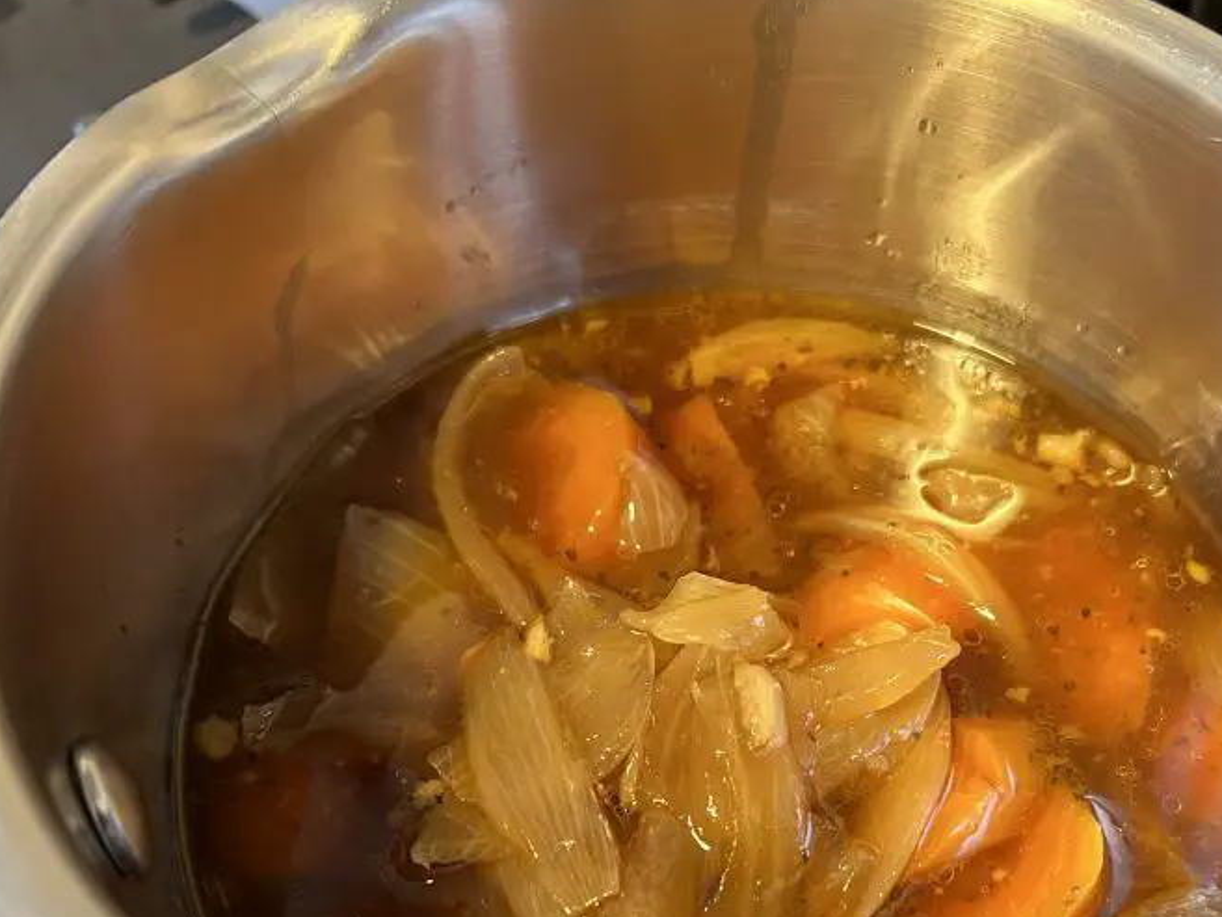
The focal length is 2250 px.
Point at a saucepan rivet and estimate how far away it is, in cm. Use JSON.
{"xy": [110, 806], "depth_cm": 24.1}
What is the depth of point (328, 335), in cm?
29.9
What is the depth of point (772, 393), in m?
0.316
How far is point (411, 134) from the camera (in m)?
0.285
